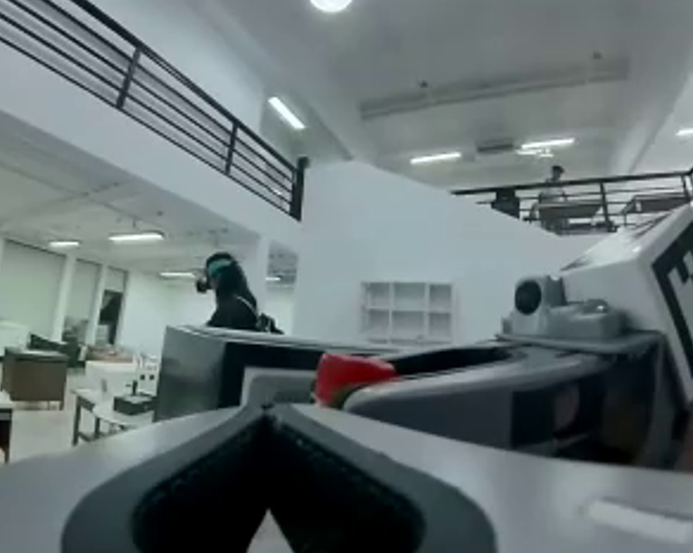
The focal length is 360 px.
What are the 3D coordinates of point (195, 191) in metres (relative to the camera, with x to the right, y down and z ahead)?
(-1.508, -0.857, 3.295)

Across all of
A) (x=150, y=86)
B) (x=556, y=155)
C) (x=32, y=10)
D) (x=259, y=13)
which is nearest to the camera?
(x=32, y=10)

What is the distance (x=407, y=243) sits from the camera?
4542 mm

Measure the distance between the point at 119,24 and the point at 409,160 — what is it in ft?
23.25

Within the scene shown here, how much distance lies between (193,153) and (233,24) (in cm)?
214.5

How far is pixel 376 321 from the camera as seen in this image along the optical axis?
176.26 inches

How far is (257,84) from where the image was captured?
4758 mm

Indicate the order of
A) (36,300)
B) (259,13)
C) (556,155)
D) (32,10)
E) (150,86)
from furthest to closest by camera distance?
(556,155), (36,300), (259,13), (150,86), (32,10)

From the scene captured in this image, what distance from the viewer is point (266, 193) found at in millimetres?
4893

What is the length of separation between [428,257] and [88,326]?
5.79 meters

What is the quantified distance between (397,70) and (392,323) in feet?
14.68

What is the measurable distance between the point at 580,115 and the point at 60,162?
8905 millimetres

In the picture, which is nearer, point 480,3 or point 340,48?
point 480,3

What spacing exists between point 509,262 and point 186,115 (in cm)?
396.4

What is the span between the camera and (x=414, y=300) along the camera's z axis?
14.284 ft

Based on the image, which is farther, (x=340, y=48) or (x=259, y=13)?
(x=340, y=48)

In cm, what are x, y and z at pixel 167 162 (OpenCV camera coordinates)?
(-164.6, -105.4, 290.7)

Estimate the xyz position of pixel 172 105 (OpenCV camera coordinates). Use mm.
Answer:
(-1738, -1748, 3067)

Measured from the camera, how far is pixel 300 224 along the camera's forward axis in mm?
5289

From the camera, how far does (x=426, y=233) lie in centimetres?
447.3

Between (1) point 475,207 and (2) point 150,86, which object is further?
(1) point 475,207

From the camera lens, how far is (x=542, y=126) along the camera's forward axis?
23.348 feet

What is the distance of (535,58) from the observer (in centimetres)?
533.2
